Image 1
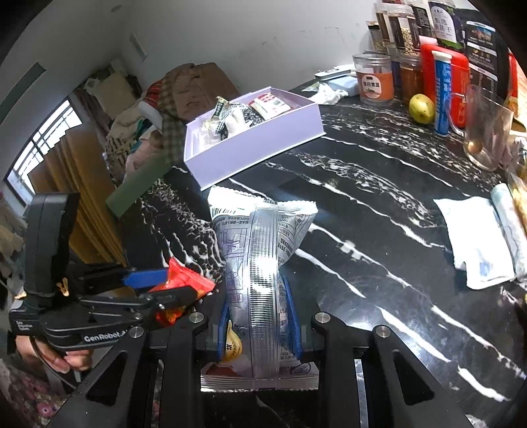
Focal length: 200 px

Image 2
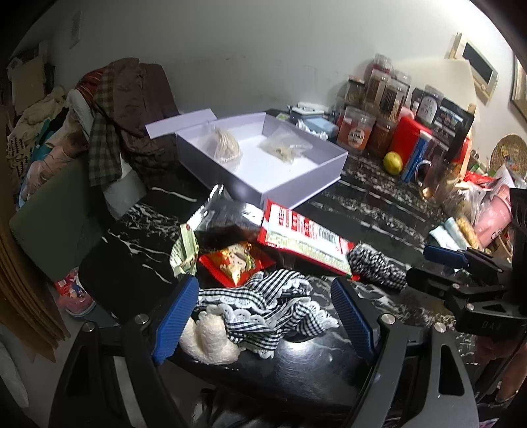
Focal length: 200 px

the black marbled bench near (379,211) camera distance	0.32 meters
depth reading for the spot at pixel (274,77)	0.61 meters
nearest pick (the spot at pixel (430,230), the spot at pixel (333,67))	the spot at pixel (430,230)
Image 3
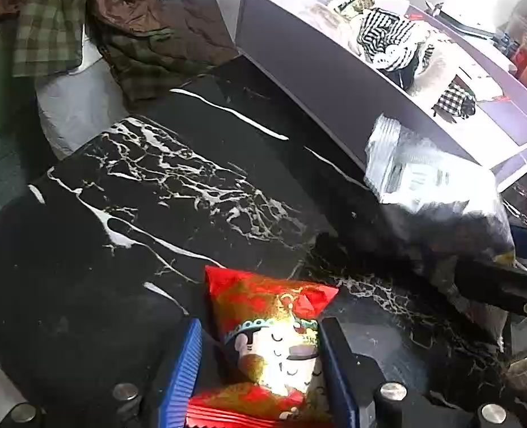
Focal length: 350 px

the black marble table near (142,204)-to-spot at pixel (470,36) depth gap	0.26 meters
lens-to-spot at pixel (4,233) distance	0.14 meters
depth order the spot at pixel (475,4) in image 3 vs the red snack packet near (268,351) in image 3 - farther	the spot at pixel (475,4) in image 3
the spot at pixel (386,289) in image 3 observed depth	0.16 meters
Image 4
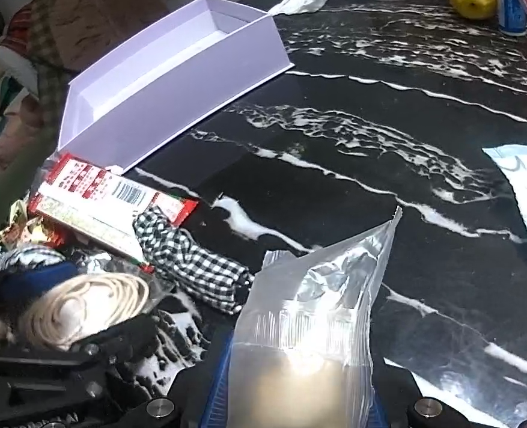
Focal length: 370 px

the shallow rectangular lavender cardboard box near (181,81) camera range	0.30 meters
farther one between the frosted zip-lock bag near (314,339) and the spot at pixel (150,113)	the spot at pixel (150,113)
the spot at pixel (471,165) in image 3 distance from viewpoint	0.13 meters
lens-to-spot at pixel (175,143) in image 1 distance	0.79 meters
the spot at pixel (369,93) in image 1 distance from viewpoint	0.31 meters
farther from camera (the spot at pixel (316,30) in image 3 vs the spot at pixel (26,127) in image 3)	the spot at pixel (26,127) in image 3
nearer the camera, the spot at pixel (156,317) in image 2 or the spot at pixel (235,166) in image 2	the spot at pixel (156,317) in image 2
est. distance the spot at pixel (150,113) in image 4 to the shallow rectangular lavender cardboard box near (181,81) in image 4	0.04 meters
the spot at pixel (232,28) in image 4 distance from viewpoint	0.42 meters
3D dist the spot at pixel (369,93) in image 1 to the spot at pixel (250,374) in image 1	0.47 meters
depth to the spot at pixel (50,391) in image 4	0.12 meters
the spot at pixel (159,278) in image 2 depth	0.19 meters
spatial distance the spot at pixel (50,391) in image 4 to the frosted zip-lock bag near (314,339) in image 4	0.11 meters
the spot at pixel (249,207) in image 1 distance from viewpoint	0.11 meters
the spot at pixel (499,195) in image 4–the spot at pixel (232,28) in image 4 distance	0.38 meters
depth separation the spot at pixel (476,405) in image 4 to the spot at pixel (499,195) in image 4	0.05 meters
